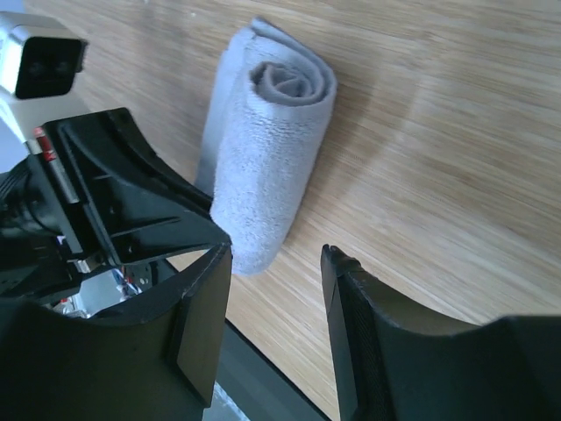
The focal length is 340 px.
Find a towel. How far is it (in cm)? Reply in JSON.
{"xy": [275, 89], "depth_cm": 16.5}
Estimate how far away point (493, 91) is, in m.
0.138
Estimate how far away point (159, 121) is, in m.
0.324
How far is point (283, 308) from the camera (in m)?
0.281
